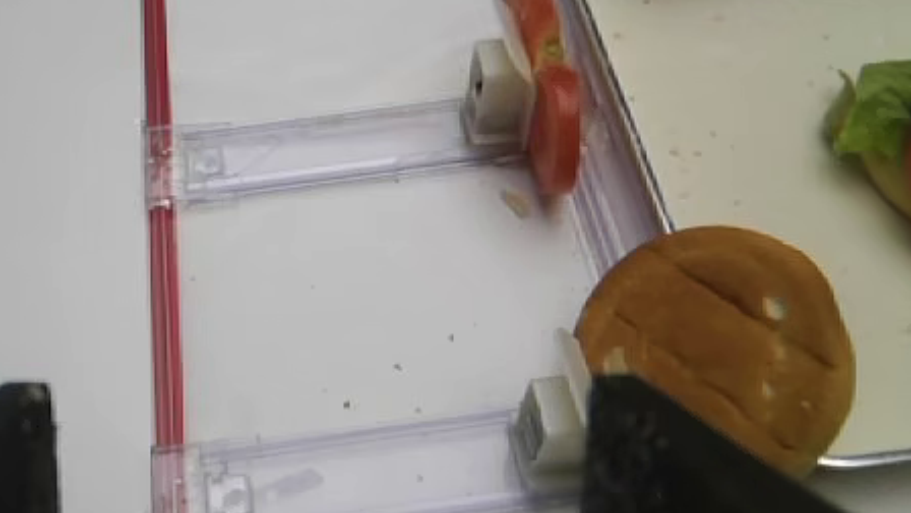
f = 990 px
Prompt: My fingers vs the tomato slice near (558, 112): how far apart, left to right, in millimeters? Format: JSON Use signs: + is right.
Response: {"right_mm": 86}

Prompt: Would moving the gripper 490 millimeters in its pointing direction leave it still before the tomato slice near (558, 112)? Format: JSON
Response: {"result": false}

